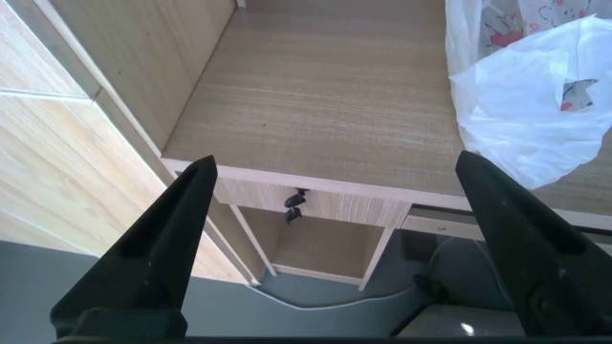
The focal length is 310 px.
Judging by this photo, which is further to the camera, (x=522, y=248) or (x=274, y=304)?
(x=274, y=304)

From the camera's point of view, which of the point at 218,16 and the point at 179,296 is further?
the point at 218,16

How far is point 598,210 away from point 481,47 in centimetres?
21.1

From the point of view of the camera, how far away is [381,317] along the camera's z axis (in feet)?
2.945

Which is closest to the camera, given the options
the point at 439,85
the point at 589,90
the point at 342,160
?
the point at 589,90

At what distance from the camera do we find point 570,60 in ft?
0.770

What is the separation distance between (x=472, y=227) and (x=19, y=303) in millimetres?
1307

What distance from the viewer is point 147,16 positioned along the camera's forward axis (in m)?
0.323

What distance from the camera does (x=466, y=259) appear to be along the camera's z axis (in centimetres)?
96.9

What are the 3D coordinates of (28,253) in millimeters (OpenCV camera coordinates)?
(-945, 266, 1058)

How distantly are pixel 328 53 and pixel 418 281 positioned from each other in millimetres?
756

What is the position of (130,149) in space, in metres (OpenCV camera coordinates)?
(-0.192, -0.029, 0.343)

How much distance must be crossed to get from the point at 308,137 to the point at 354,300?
2.295 ft

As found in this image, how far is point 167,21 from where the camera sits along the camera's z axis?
1.173ft

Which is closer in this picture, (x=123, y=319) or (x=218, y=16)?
(x=123, y=319)

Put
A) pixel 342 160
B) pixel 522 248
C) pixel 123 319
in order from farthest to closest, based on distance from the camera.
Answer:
pixel 342 160
pixel 522 248
pixel 123 319

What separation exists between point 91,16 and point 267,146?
0.203 meters

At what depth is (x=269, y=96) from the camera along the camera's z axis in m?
0.421

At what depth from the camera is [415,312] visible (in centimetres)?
89.9

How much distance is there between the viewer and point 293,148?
374mm

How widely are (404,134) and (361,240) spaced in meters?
0.576

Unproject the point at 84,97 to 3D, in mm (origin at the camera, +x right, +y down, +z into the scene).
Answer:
(-198, -70, 279)

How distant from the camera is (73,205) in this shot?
531 millimetres
